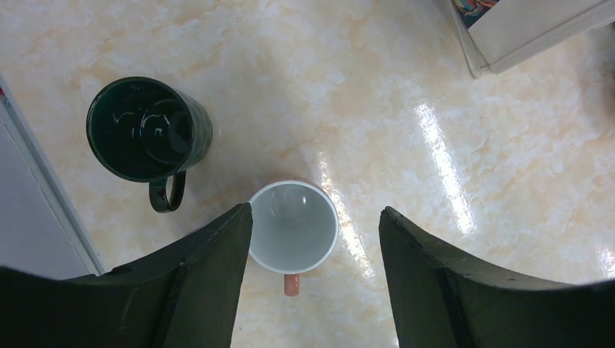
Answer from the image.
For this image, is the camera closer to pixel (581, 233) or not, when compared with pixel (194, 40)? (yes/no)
no

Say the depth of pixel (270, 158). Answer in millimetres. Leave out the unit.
355

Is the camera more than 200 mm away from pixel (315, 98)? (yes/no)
yes

